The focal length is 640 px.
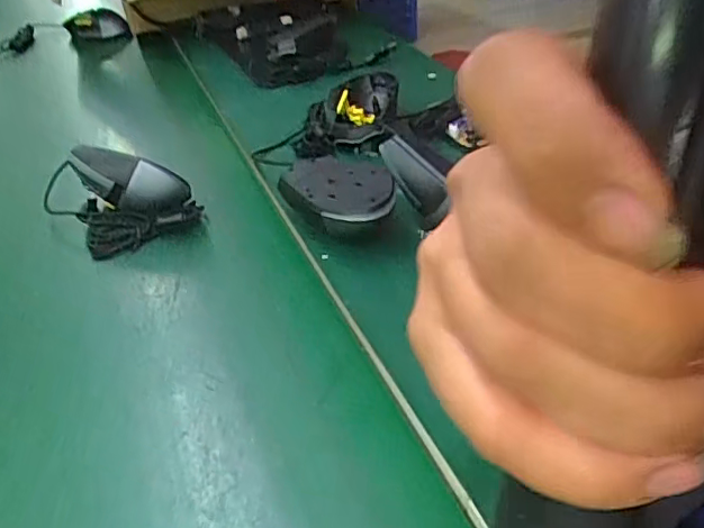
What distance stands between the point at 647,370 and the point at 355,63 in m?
0.930

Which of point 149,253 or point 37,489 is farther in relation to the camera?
point 149,253

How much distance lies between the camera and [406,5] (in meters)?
2.636

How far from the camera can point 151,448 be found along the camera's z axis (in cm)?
39.5

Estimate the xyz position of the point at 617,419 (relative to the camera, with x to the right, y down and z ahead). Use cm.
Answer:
(5.1, 3.0, 12.5)

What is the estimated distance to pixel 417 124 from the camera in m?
0.697

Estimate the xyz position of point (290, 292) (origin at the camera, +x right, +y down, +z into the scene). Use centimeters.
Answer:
(-4.9, 2.3, 51.2)

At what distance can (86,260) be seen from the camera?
584 millimetres

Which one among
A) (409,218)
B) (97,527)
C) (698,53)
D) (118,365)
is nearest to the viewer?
(698,53)

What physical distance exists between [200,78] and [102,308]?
55.4 cm

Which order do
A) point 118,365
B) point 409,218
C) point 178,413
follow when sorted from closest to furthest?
1. point 178,413
2. point 118,365
3. point 409,218

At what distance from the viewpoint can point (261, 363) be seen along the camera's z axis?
0.445m

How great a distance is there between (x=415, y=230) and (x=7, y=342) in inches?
13.08

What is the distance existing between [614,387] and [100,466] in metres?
0.346

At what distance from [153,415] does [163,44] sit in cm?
95.3

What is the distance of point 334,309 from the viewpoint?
1.580ft

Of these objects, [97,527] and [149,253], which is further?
[149,253]

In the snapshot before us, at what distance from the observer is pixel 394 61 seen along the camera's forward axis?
951 mm

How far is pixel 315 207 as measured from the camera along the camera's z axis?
51.7 cm

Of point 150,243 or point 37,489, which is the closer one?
point 37,489

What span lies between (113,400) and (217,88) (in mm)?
617

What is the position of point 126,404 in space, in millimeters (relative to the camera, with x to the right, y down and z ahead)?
(-150, 94, 428)

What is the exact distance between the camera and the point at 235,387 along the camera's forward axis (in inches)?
16.86
